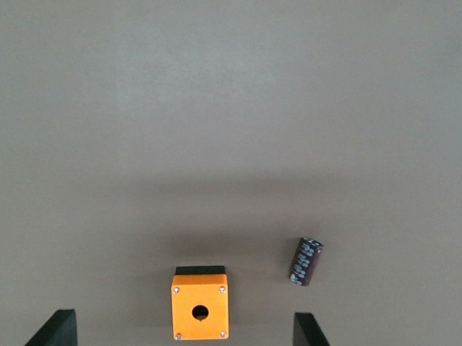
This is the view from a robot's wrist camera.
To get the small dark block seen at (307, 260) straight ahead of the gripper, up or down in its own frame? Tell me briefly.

Move the gripper down.

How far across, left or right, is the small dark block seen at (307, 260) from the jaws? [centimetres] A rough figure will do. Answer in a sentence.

The TCP must translate sideways to align with the small dark block seen at (307, 260), by 14 cm right.

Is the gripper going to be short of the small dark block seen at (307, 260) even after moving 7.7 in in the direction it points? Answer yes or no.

yes

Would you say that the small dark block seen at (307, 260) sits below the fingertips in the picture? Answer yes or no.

No.

